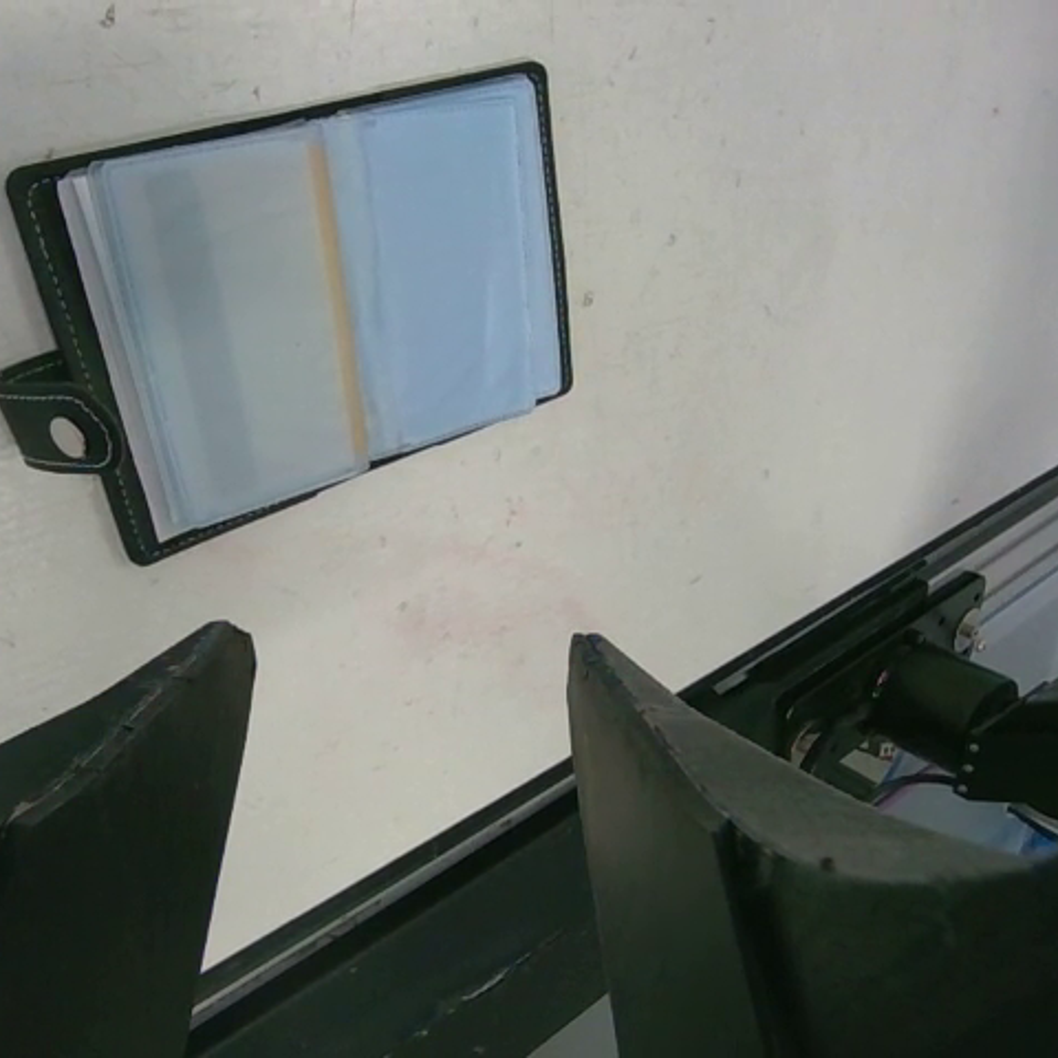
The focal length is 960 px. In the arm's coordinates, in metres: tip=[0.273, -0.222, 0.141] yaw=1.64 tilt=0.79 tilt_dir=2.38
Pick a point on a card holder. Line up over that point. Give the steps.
Card holder: at (296, 263)
Going straight down, the gripper lands at: (127, 457)
Error right in the picture ≈ 0.048 m
Error up in the picture ≈ 0.045 m
Picture right, in the arm's axes = (cos(yaw), sin(yaw)) = (cos(1.64), sin(1.64)) = (-0.069, 0.998)
Picture up, in the arm's axes = (-sin(yaw), cos(yaw)) = (-0.998, -0.069)
Move = error right · picture right + error up · picture up = 0.048 · (-0.069, 0.998) + 0.045 · (-0.998, -0.069) = (-0.048, 0.045) m
New position = tip + move = (0.273, -0.222) + (-0.048, 0.045) = (0.225, -0.177) m
Length of the move = √((-0.048)² + 0.045²) = 0.066 m
Lined up already (within 0.02 m)? 0.066 ≥ 0.02, so no
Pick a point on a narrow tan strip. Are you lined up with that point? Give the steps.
Narrow tan strip: at (316, 148)
Going straight down, the gripper lands at: (127, 457)
Error right in the picture ≈ 0.055 m
Error up in the picture ≈ 0.072 m
Picture right, in the arm's axes = (cos(yaw), sin(yaw)) = (cos(1.64), sin(1.64)) = (-0.069, 0.998)
Picture up, in the arm's axes = (-sin(yaw), cos(yaw)) = (-0.998, -0.069)
Move = error right · picture right + error up · picture up = 0.055 · (-0.069, 0.998) + 0.072 · (-0.998, -0.069) = (-0.076, 0.050) m
New position = tip + move = (0.273, -0.222) + (-0.076, 0.050) = (0.197, -0.172) m
Length of the move = √((-0.076)² + 0.050²) = 0.091 m
Lined up (within 0.02 m)? 0.091 ≥ 0.02, so no
